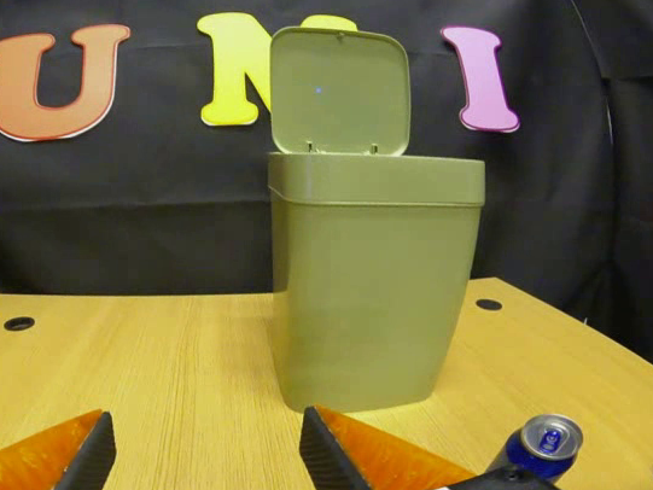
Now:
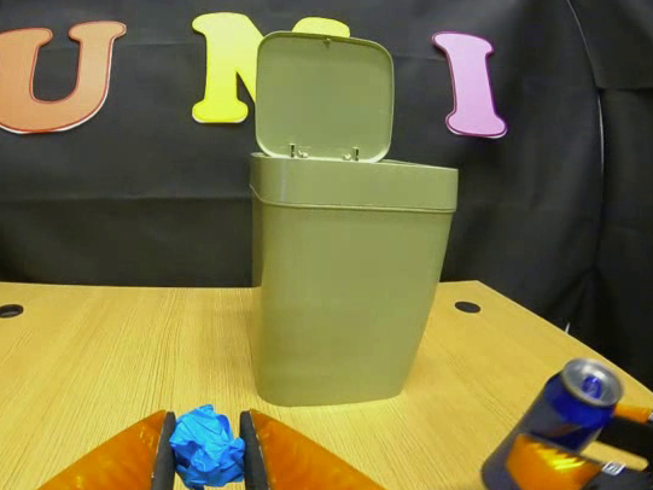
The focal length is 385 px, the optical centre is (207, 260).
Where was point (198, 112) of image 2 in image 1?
[207, 115]
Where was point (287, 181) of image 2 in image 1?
[313, 178]
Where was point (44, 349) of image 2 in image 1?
[57, 361]
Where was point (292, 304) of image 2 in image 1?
[318, 305]
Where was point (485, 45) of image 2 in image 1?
[493, 38]
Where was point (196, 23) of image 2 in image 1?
[201, 24]
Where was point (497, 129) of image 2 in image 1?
[511, 123]
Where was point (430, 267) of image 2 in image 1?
[460, 262]
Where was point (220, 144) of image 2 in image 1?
[231, 147]
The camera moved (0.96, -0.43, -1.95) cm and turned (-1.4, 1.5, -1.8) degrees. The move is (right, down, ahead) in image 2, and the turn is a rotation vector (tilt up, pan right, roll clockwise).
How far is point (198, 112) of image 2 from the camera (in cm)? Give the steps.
In image 1: (207, 115)
Lens distortion: too large to triangulate
Depth ≈ 69.4 cm
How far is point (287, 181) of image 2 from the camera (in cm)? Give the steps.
In image 1: (313, 178)
Lens distortion: too large to triangulate
Depth ≈ 29.2 cm
